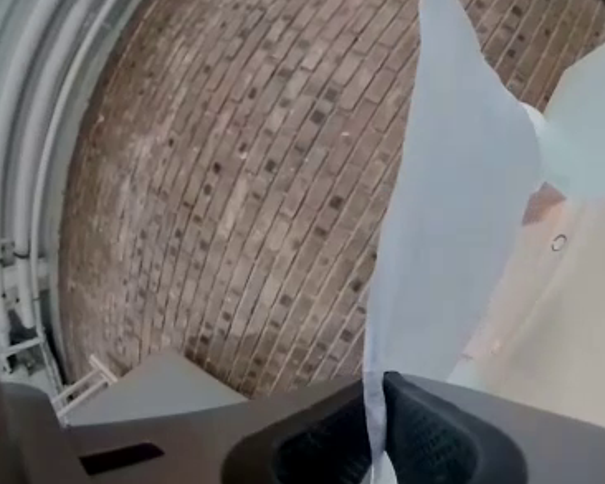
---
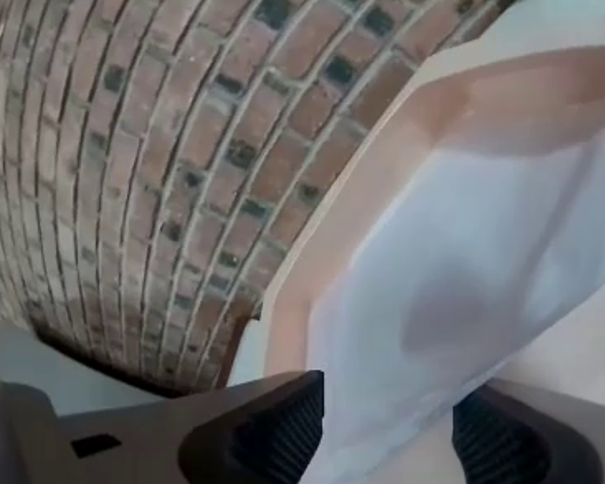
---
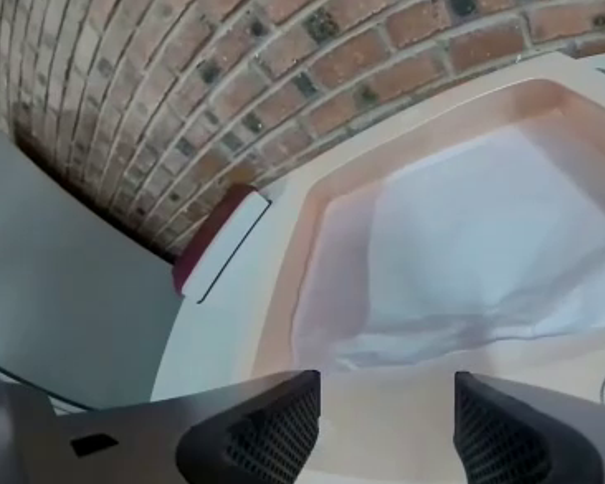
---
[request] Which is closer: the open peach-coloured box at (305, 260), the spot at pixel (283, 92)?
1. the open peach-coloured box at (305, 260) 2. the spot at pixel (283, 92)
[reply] 1.
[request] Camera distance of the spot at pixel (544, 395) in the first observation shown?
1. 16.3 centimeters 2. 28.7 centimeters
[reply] 1.
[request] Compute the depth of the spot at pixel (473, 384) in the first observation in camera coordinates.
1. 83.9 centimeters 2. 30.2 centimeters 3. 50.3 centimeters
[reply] 2.
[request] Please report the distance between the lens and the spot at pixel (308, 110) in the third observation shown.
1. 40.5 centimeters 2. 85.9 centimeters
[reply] 1.
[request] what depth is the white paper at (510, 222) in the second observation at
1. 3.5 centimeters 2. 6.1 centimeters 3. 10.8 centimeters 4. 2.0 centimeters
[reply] 3.
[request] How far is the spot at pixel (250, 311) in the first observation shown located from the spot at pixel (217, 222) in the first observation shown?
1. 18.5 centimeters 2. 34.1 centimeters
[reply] 2.
